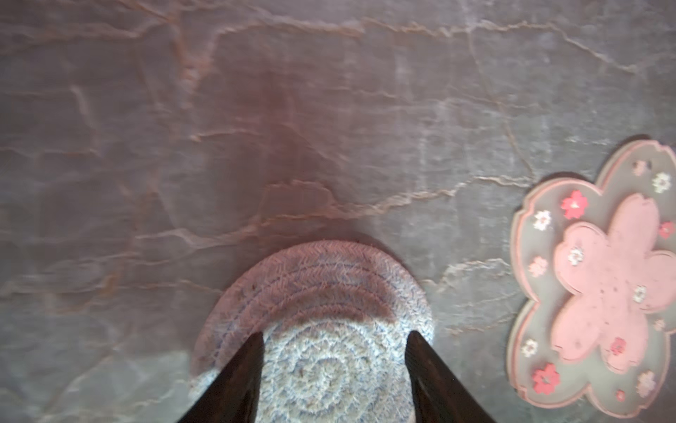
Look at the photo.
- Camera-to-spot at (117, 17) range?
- 0.084 m
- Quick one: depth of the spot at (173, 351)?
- 0.096 m
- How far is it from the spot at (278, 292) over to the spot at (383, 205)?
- 0.057 m
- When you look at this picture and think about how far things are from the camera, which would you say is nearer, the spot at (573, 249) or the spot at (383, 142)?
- the spot at (383, 142)
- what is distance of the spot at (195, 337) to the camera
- 0.097 m
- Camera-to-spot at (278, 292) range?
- 0.094 m
